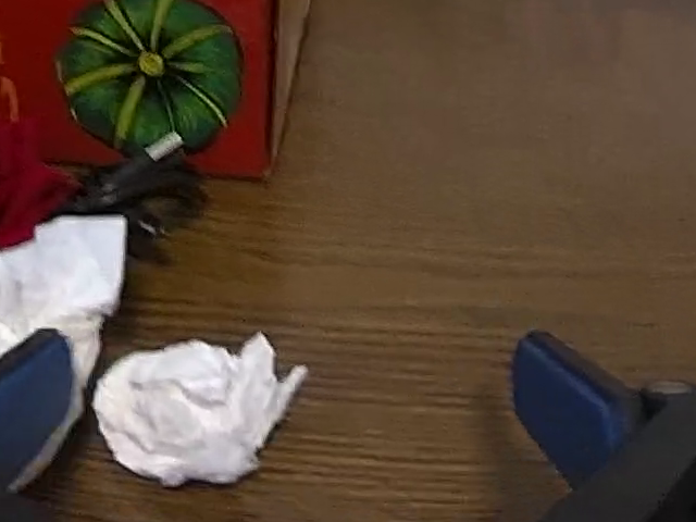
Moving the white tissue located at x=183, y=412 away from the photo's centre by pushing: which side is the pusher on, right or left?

right

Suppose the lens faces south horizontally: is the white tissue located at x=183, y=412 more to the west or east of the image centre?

east

